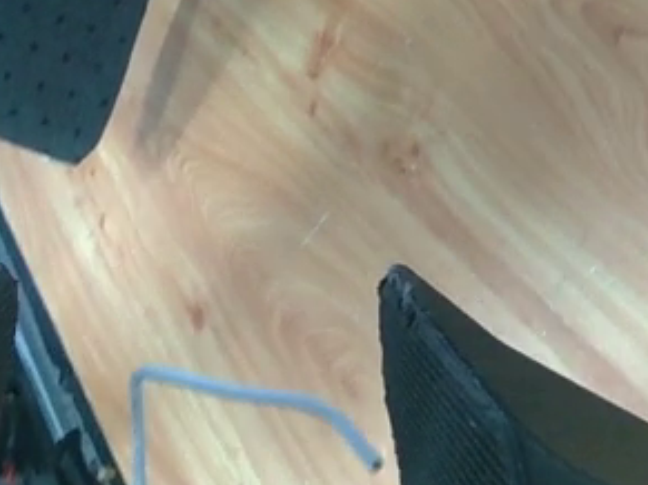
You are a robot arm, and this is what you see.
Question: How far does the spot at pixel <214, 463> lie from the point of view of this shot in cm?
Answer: about 53.7 centimeters

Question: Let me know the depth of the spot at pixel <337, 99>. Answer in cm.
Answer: about 50.5 centimeters

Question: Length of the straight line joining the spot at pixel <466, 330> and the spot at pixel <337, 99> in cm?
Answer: about 40.2 centimeters

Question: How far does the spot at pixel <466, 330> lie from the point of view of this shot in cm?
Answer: about 11.2 centimeters

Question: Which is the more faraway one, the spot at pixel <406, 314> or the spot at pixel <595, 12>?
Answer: the spot at pixel <595, 12>

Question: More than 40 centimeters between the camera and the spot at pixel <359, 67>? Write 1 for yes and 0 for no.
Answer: 1

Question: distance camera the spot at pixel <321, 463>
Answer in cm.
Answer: about 48.1 centimeters

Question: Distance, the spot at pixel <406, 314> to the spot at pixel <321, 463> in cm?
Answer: about 37.1 centimeters

